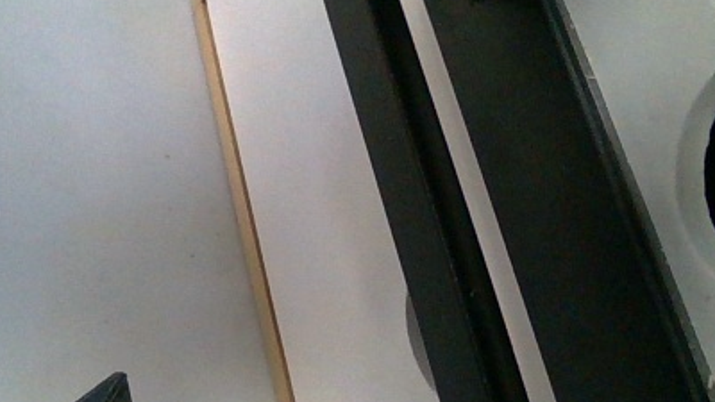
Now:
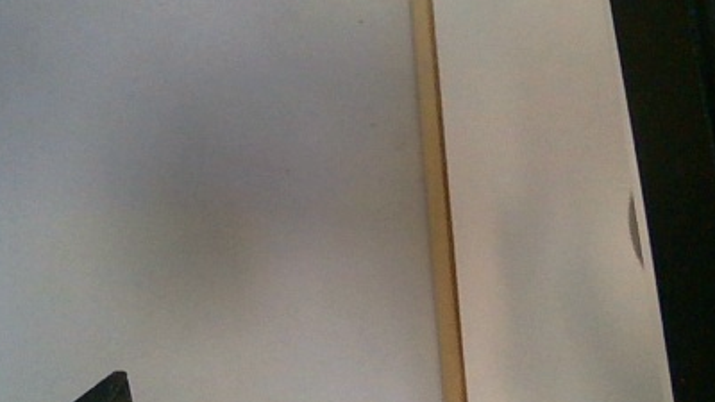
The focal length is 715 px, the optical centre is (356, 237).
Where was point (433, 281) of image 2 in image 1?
[274, 394]
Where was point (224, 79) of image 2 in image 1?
[29, 234]
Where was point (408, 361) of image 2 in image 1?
out of view
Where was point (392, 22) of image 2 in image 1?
[200, 147]
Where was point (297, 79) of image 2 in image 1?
[107, 220]
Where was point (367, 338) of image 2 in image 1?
out of view
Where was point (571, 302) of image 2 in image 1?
out of view
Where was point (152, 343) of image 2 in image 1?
out of view
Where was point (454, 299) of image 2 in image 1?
out of view
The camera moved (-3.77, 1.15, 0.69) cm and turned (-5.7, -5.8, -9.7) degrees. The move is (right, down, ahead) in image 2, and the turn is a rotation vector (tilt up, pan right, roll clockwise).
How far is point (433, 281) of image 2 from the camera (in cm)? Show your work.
In image 1: (274, 394)
Lens distortion: small
Corrected for the turn = (274, 394) rotated by (5.7, 5.8, 9.7) degrees = (328, 311)
Parallax in x = 328 - 433 = -105 px
Pixels from centre = 328 - 356 = -28 px
Depth = (focal length * move right - pixels from centre * move ahead) / parallax = (715 * (-3.77) - (-28) * 0.69) / (-105) = (-2695.55 - (-19.32)) / (-105) = -2676.23 / (-105) = 25.5 cm
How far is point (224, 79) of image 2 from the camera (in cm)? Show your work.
In image 1: (29, 234)
Lens distortion: small
Corrected for the turn = (29, 234) rotated by (5.7, 5.8, 9.7) degrees = (121, 117)
Parallax in x = 121 - 224 = -103 px
Pixels from centre = 121 - 356 = -235 px
Depth = (focal length * move right - pixels from centre * move ahead) / parallax = (715 * (-3.77) - (-235) * 0.69) / (-103) = (-2695.55 - (-162.15)) / (-103) = -2533.4 / (-103) = 24.6 cm
